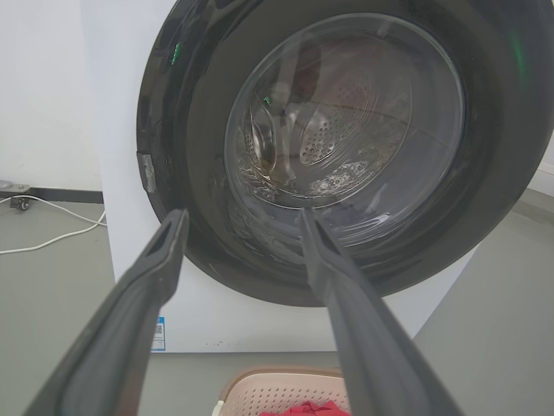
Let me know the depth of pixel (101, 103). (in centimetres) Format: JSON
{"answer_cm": 30.2}
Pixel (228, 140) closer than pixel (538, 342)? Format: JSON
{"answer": true}
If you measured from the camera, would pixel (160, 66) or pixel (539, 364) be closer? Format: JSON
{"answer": "pixel (160, 66)"}
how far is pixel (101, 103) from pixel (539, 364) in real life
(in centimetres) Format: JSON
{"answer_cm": 107.2}
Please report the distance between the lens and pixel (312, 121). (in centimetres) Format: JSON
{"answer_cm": 41.1}
